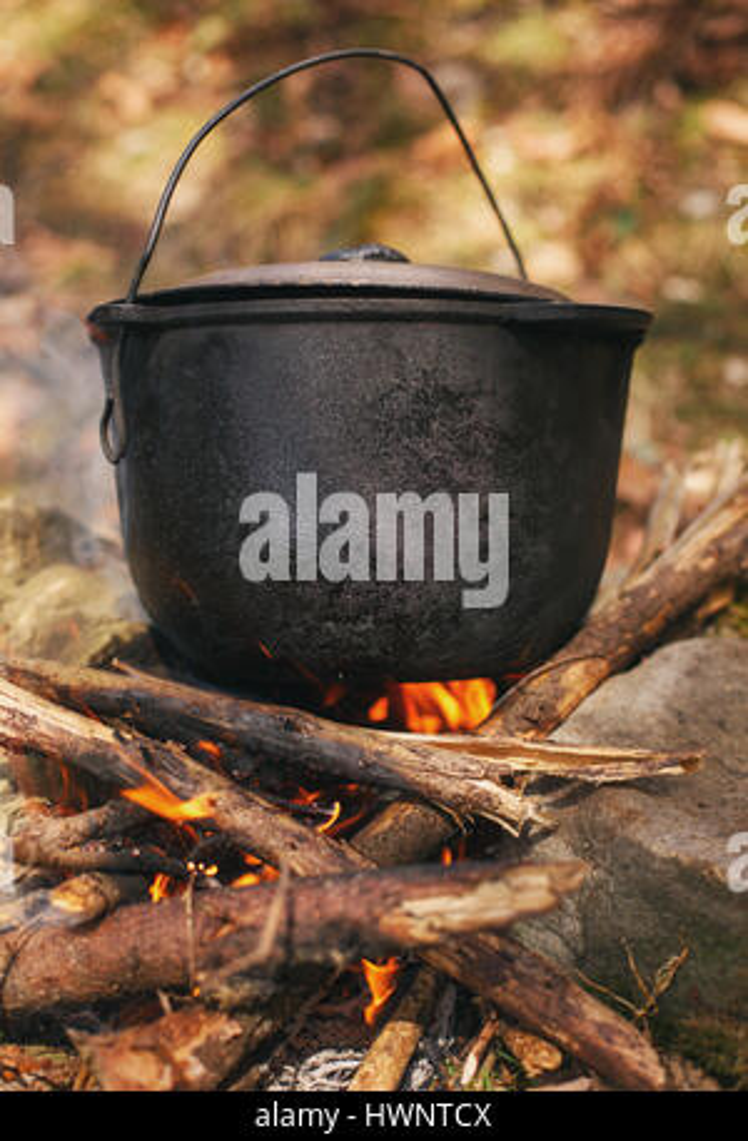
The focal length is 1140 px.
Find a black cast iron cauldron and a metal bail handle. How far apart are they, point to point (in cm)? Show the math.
Black cast iron cauldron: at (370, 439), depth ≈ 55.1 cm
Metal bail handle: at (185, 158), depth ≈ 59.4 cm
Gap in the image plane ≈ 18.0 cm
Depth gap = 59.4 − 55.1 = 4.3 cm
Straight-line distance = √(gap in the image plane² + depth gap²) = √(18.0² + 4.3²) = 18.5 cm
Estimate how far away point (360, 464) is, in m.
0.553
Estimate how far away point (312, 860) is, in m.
0.517
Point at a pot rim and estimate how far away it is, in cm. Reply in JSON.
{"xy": [352, 312], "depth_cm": 52.9}
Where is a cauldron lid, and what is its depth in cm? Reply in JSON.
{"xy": [357, 280], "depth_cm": 53.7}
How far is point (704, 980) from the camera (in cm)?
49.6
